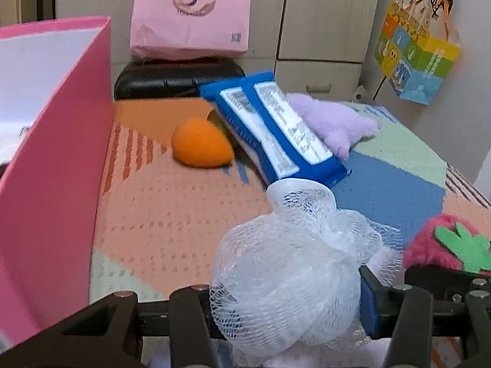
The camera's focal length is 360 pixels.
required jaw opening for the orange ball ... 5 cm
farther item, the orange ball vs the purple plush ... the purple plush
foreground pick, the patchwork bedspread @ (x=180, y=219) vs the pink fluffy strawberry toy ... the pink fluffy strawberry toy
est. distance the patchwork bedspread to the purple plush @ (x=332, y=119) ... 17 cm
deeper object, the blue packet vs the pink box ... the blue packet
